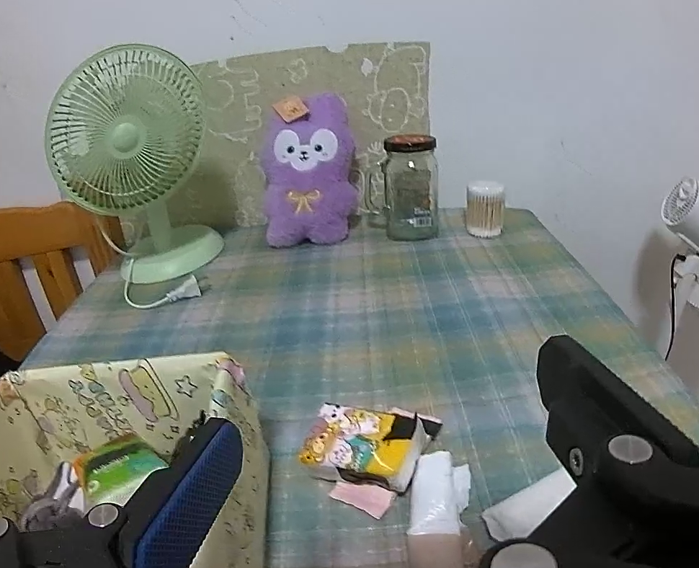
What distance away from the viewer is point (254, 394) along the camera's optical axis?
370 mm

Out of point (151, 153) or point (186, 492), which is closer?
point (186, 492)

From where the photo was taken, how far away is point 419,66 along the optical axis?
24.34 inches

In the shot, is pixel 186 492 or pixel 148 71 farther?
pixel 148 71

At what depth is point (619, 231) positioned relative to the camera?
732mm

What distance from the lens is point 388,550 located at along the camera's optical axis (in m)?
0.231

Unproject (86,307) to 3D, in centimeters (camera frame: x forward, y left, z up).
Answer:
(55.0, 37.6, -3.0)

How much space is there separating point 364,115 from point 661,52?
54.8cm

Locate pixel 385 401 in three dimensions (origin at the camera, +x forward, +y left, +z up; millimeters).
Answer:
(346, -27, -94)

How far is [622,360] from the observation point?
13.58 inches

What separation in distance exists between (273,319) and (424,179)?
275 mm

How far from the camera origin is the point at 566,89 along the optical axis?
61.8 cm

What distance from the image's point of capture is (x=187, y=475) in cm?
9.0

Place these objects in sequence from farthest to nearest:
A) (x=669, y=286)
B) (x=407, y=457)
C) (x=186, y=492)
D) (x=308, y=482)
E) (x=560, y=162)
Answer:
(x=669, y=286) > (x=560, y=162) > (x=308, y=482) > (x=407, y=457) > (x=186, y=492)

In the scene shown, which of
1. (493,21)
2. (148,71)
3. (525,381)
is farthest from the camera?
(493,21)

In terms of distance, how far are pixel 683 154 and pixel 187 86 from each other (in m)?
0.856

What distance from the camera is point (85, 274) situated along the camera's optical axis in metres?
0.773

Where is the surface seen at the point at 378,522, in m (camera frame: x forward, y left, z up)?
(0.249, -0.014, -0.149)

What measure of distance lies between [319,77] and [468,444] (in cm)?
56.3

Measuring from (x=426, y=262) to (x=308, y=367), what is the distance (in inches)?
9.25

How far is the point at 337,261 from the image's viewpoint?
0.586 m

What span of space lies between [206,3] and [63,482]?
0.652 m

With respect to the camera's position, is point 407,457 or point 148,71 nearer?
point 407,457
